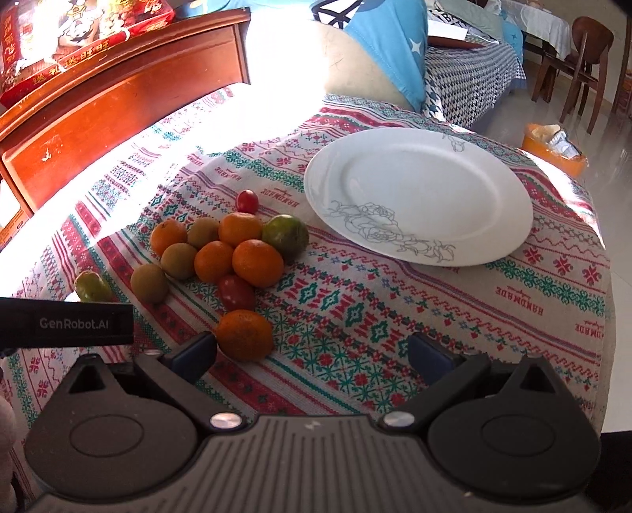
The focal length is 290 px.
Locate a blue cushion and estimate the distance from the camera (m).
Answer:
(387,43), 0.292 m

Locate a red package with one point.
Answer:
(78, 43)

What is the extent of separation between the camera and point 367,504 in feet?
0.113

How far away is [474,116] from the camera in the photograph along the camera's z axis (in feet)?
2.323

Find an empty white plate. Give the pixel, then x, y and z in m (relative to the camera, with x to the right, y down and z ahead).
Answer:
(418, 195), at (0.090, -0.060, 0.233)

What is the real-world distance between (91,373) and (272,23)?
525 mm

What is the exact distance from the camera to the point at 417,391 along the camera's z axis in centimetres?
13.7

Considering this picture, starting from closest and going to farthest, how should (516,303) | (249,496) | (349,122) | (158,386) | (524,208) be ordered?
(249,496)
(158,386)
(516,303)
(524,208)
(349,122)

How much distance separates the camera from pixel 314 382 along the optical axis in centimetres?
14.7

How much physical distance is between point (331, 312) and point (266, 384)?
2.16 inches

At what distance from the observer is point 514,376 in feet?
0.210

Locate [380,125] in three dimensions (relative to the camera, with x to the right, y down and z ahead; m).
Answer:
(0.084, -0.173, 0.327)

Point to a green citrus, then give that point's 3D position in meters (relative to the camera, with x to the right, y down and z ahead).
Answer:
[284, 236], at (-0.017, -0.019, 0.188)

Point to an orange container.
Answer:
(553, 145)

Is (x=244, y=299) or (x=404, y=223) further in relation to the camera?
(x=404, y=223)

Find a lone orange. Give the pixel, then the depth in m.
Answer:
(245,335), 0.148 m

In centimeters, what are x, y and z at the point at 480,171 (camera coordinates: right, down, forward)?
(16.5, -9.2, 24.4)

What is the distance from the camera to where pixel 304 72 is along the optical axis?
40.1 cm

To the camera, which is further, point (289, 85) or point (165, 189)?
point (289, 85)

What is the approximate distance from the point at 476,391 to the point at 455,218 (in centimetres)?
16.8

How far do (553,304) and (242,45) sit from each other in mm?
591

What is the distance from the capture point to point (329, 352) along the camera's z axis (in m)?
0.157

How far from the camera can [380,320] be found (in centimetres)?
17.1
